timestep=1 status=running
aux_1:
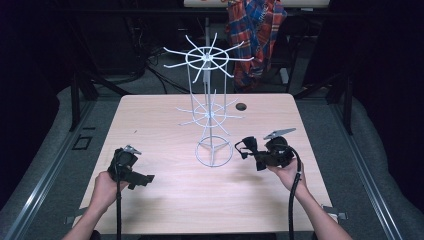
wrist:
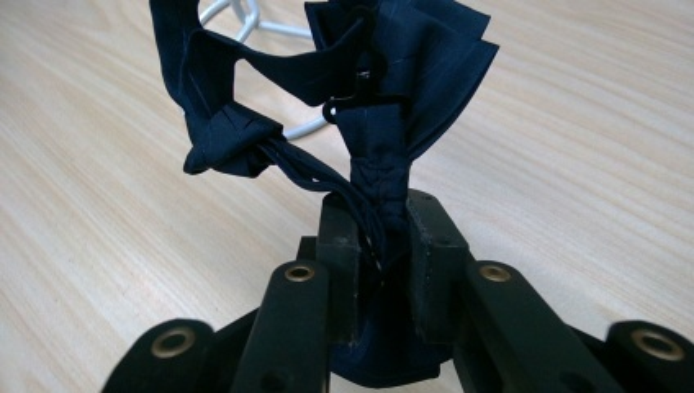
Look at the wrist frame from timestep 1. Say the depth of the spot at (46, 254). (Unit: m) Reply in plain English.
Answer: The distance between the lens and the spot at (46, 254) is 0.202 meters.
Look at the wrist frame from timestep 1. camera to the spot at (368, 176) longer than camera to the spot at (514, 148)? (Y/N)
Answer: N.
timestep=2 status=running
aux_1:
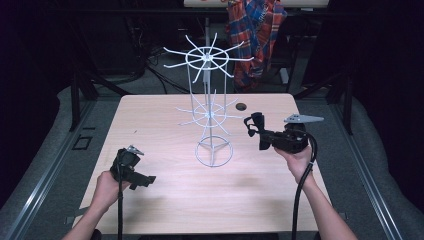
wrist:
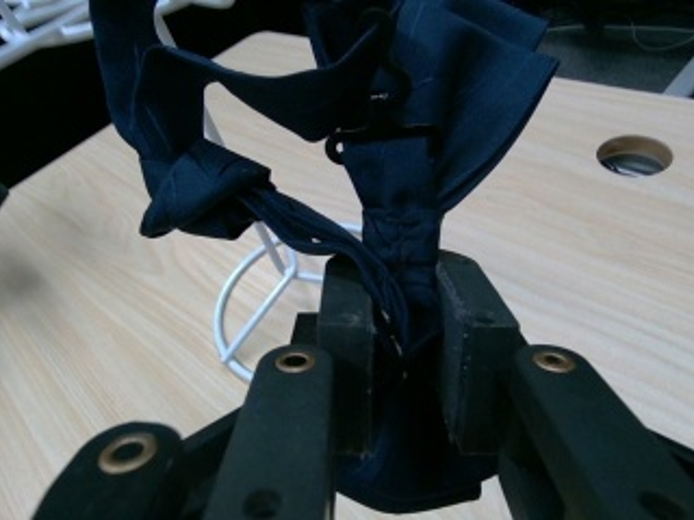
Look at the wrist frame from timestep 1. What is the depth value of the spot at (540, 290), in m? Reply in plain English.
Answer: By my estimate, the spot at (540, 290) is 0.166 meters from the camera.
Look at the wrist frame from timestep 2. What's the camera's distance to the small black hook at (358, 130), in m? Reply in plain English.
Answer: The distance between the lens and the small black hook at (358, 130) is 0.091 meters.
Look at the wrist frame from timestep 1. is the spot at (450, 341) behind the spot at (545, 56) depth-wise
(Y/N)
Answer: N.
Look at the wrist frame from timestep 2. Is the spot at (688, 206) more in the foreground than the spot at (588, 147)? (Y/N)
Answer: Y.
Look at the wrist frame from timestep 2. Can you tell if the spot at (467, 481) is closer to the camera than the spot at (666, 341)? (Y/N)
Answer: Y.
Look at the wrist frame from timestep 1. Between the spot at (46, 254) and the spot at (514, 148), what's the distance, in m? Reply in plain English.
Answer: The distance of the spot at (46, 254) from the spot at (514, 148) is about 0.270 meters.
